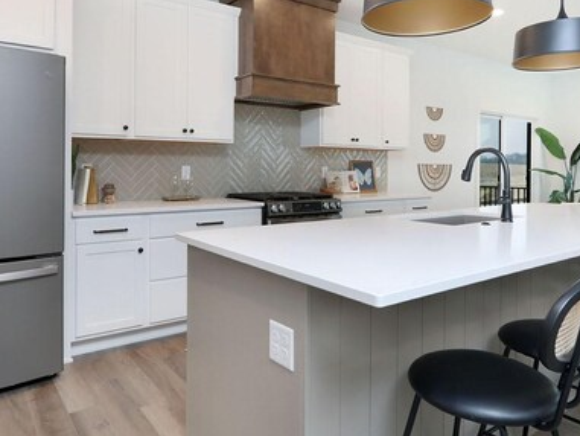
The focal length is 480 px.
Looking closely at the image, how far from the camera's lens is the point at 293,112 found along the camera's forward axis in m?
4.56

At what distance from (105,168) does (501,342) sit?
2.90 m

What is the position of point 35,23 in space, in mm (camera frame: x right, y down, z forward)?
(-1451, -1114, 2679)

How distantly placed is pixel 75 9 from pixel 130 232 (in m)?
1.50

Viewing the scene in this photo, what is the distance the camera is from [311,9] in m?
3.94

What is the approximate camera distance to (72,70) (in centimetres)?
296

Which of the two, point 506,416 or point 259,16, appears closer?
point 506,416

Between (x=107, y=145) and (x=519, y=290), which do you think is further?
(x=107, y=145)

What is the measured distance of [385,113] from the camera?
4.91 m

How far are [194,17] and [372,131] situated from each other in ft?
6.99

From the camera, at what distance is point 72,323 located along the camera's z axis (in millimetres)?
3015

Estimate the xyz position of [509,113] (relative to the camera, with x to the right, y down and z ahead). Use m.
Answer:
(3.26, -1.56, 6.86)

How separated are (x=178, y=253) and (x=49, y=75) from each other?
1401 millimetres

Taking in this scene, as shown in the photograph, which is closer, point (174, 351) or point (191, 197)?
point (174, 351)

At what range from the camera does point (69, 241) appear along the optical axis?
116 inches

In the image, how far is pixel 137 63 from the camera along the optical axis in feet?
10.9

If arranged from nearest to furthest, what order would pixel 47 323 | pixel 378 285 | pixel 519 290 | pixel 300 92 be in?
pixel 378 285
pixel 519 290
pixel 47 323
pixel 300 92

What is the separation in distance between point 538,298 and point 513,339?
63 cm

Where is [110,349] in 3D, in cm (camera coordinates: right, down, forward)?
(-118, 85, 327)

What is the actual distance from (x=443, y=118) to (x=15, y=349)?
5.19 m

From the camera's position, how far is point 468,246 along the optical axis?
1.72 metres

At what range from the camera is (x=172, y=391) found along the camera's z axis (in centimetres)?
268

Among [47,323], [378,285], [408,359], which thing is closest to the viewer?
[378,285]
